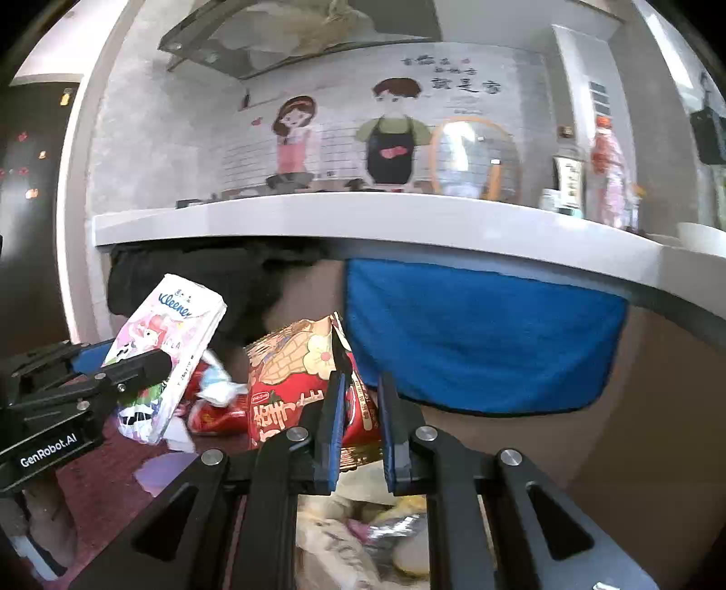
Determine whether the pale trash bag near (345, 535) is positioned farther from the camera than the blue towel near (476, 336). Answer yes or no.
no
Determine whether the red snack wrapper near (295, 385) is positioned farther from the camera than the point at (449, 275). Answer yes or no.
no
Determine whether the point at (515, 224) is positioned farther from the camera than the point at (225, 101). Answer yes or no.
no
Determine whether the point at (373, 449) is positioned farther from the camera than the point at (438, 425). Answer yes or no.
no
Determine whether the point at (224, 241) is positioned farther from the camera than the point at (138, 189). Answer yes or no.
no
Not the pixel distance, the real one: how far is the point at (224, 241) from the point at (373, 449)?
15.8 in
